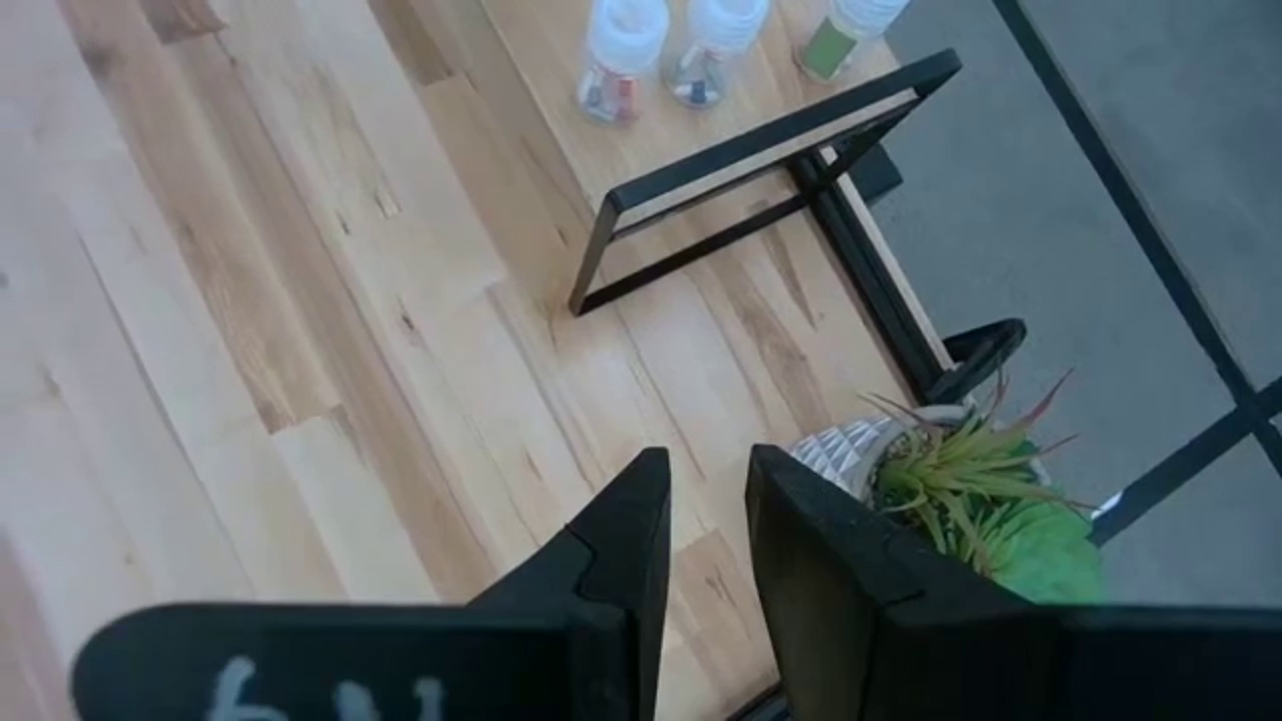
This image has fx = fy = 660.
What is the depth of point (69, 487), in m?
0.37
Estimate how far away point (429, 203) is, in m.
0.44
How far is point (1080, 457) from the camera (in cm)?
140.2
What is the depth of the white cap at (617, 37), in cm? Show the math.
Physical span ≈ 3.1 cm
Edge pixels: (587, 37), (664, 37)
Span in the image = 664 − 587 = 77 px
Depth = focal length × physical span / span in the image = 660 × 3.1 / 77 = 26.6 cm
